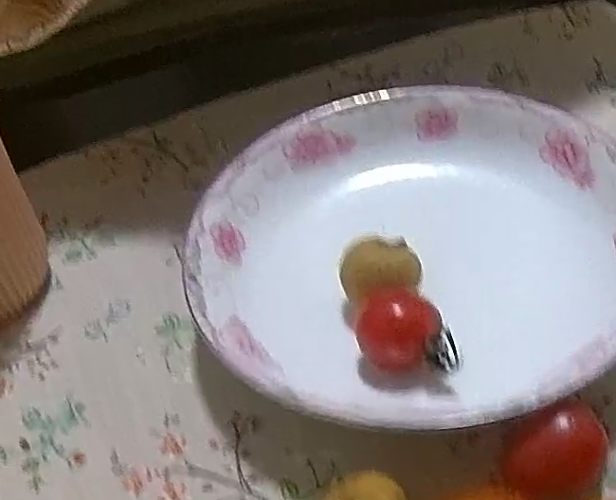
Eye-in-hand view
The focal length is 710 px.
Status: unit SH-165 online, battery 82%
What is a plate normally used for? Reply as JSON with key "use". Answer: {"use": "serving food"}
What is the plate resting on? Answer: a patterned cloth
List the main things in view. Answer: plate, red and yellowish round items, patterned cloth
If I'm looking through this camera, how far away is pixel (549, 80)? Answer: 361 millimeters
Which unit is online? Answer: SH-165
